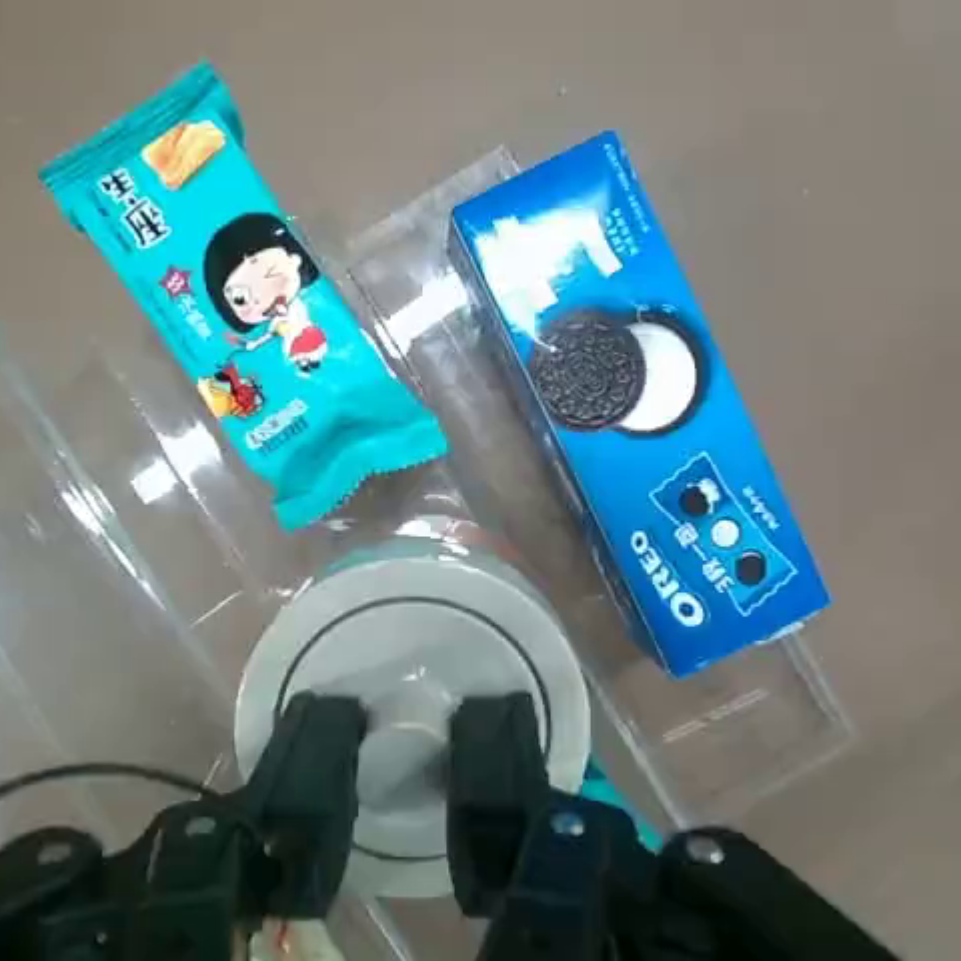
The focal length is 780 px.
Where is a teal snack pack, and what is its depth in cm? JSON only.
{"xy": [167, 191], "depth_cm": 20.7}
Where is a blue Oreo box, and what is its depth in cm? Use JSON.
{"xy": [611, 359], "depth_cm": 25.4}
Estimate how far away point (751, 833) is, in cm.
35.6
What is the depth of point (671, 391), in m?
0.256
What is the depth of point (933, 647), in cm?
35.3
